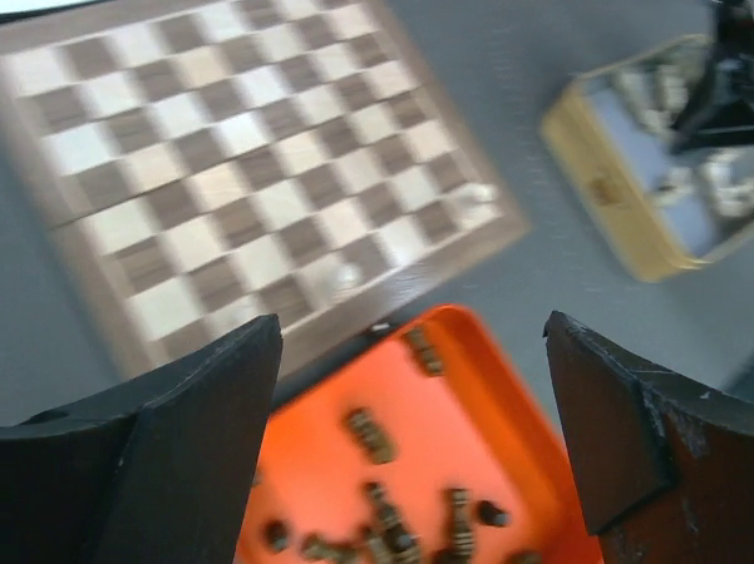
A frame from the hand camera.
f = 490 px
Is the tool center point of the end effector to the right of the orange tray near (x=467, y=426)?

nope

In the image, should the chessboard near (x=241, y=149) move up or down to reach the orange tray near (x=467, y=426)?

down

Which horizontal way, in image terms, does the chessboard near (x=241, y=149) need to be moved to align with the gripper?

right

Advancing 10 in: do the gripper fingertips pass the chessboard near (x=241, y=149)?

yep

